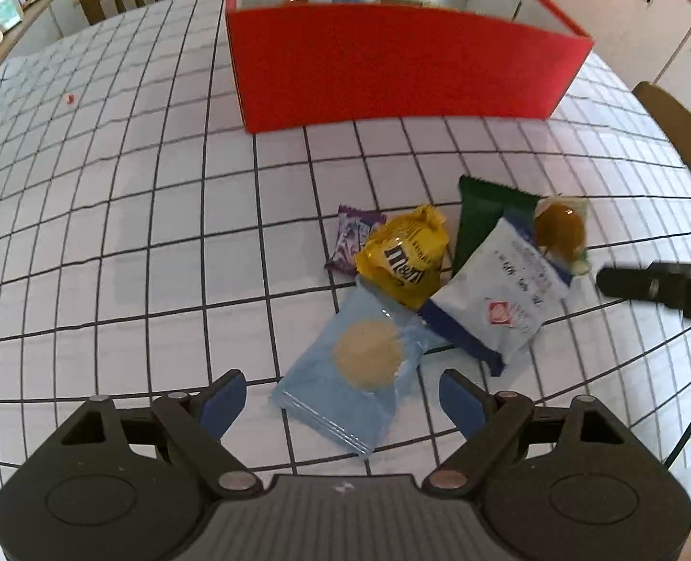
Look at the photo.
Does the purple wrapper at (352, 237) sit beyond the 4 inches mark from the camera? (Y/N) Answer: Y.
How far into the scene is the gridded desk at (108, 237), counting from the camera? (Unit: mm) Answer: 210 millimeters.
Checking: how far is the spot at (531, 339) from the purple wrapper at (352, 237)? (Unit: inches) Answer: 5.1 inches.
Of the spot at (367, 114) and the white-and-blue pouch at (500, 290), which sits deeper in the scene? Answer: The spot at (367, 114).
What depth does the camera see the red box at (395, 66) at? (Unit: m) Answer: 0.210 meters.
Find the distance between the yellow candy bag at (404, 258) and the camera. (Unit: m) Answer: 0.183 meters.
